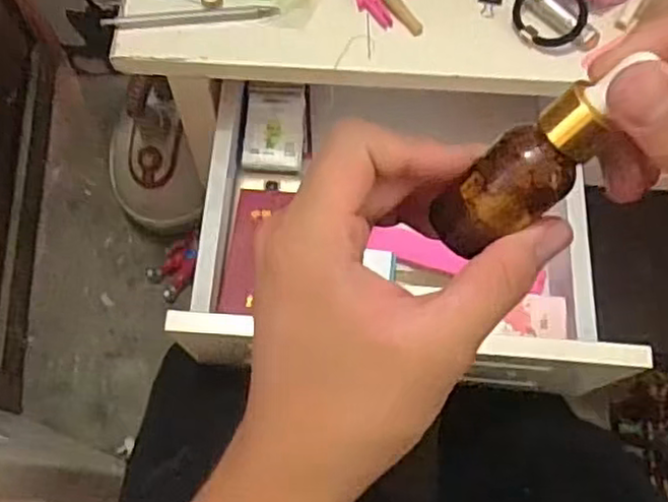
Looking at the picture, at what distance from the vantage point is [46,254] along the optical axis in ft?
4.112

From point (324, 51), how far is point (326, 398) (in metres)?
0.373

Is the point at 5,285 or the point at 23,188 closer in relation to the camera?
the point at 5,285

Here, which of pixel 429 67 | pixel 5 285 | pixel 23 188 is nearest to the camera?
pixel 429 67

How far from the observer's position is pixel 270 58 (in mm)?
537

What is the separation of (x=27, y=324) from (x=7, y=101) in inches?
15.36

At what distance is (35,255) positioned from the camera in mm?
1262

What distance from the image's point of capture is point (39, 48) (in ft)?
4.011

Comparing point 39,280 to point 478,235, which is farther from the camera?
point 39,280

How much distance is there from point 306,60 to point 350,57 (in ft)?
0.115

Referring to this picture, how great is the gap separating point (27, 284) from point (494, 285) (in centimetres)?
118.4

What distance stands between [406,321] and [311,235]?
0.041 m

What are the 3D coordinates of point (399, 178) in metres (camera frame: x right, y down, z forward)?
(0.022, -0.024, 0.231)

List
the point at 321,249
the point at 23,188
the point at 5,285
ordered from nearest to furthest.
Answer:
the point at 321,249 → the point at 5,285 → the point at 23,188

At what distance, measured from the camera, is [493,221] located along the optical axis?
23.2cm

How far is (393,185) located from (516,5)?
0.375 m

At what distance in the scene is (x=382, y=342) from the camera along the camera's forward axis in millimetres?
221

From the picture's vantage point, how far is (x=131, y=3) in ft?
1.789

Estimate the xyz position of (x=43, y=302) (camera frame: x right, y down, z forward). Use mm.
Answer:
(-521, 92, 1227)

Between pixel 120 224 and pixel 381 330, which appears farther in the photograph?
pixel 120 224

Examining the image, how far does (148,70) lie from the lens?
54.3 centimetres

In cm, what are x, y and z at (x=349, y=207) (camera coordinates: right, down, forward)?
(0.5, -1.4, 21.7)

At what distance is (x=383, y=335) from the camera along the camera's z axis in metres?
0.222
